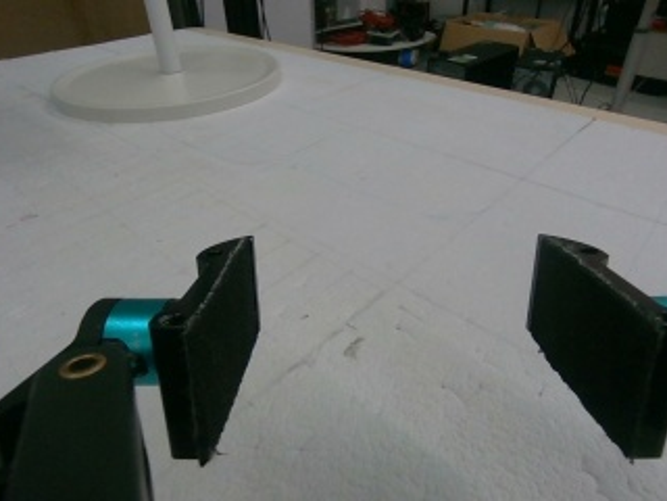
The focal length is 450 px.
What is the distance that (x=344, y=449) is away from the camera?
0.13 metres

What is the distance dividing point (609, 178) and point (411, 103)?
0.565ft

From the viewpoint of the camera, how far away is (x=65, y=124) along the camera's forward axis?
36.5cm

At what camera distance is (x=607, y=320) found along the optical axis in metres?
0.08

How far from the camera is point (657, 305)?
2.71 inches

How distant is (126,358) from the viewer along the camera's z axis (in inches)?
2.59

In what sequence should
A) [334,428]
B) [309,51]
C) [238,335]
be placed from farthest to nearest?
[309,51], [334,428], [238,335]

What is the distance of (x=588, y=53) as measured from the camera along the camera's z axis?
7.711ft

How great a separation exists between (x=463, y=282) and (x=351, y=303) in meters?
0.05

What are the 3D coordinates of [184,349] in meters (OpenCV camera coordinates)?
(-0.022, 0.015, 0.067)

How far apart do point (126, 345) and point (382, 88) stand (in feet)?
1.26

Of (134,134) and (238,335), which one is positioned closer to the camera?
(238,335)

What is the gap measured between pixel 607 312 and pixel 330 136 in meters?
0.27

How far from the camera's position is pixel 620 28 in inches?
87.80

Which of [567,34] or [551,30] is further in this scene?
[567,34]

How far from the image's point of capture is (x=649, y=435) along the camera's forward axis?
2.72 inches

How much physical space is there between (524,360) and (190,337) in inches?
5.05

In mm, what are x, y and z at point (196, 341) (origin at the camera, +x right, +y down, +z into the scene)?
(-21, 14, 71)

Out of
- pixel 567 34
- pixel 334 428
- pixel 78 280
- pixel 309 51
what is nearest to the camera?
pixel 334 428

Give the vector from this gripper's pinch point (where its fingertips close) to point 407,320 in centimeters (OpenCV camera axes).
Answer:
(1.7, 2.1, 6.4)

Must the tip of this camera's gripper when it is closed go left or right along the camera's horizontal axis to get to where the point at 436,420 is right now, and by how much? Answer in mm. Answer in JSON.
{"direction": "right", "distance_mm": 20}

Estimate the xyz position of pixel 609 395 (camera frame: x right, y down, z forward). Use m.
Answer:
(0.048, 0.025, 0.076)

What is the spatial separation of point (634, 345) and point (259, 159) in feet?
0.85

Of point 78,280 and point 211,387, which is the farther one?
point 78,280

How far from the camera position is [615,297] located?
0.241ft

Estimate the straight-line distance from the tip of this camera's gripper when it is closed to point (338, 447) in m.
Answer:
0.06

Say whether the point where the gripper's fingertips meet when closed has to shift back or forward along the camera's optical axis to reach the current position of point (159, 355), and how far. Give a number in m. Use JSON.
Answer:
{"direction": "back", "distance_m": 0.044}
